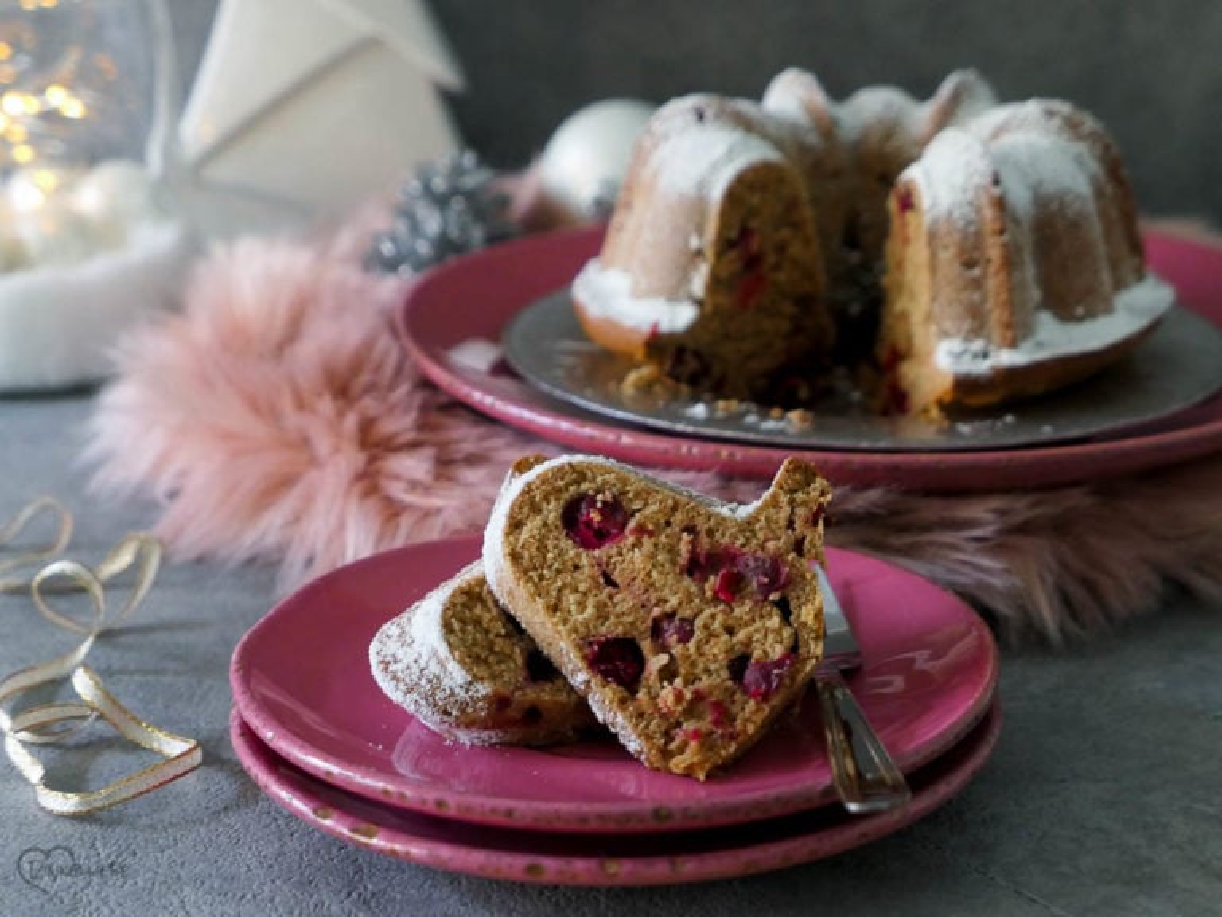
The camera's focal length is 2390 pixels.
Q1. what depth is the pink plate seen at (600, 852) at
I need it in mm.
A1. About 599 mm from the camera.

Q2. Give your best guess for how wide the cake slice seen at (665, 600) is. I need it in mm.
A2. Just about 84 mm.

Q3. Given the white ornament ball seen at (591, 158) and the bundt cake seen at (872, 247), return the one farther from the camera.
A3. The white ornament ball is the more distant one.

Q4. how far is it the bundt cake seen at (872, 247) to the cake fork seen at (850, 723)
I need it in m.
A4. It's about 0.368 m.

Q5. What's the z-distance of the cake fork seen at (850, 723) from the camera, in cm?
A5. Roughly 62.4 cm from the viewpoint.

